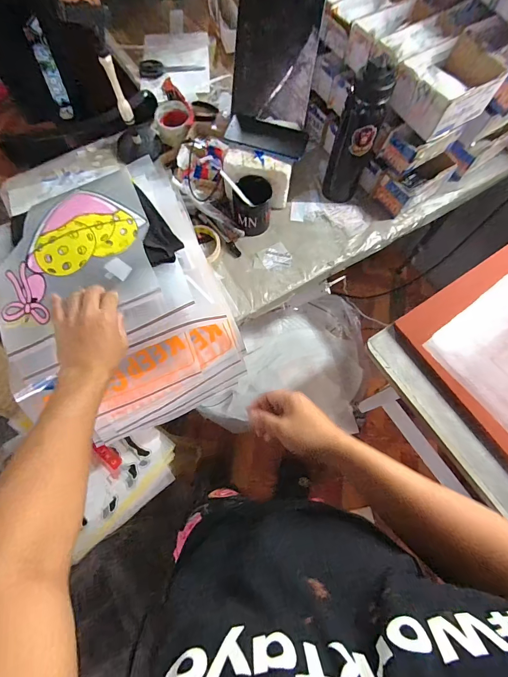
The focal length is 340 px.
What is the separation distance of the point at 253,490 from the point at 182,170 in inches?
42.87

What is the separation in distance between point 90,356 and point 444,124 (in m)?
0.754

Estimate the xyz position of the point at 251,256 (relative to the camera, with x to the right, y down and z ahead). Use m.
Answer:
(-0.005, -0.191, 0.782)

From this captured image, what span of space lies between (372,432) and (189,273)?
3.431ft

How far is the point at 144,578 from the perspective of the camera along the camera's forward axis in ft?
4.043

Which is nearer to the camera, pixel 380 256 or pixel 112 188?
pixel 112 188

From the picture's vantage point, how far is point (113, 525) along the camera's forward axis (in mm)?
879

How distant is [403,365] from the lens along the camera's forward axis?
22.29 inches

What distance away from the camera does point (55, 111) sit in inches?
49.15

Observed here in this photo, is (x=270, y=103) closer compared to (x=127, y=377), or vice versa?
(x=127, y=377)

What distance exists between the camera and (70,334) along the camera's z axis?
0.447 meters

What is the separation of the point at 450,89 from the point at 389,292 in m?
1.033

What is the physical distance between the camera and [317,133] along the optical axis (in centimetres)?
86.6

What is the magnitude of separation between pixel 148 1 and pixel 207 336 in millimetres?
1236

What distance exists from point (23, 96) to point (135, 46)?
49.5 cm

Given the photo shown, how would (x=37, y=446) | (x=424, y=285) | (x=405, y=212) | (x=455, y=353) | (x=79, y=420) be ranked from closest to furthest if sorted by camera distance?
(x=37, y=446), (x=79, y=420), (x=455, y=353), (x=405, y=212), (x=424, y=285)

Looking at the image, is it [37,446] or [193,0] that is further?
[193,0]

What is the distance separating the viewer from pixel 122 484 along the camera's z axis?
0.909m

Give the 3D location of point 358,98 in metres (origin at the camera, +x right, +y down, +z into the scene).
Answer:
(0.195, -0.449, 0.632)

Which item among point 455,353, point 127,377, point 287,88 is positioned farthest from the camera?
point 287,88

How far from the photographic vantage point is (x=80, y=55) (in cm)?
117.9

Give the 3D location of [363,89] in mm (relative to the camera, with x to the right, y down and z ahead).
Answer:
(198, -454, 616)

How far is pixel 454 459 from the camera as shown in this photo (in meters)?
0.529
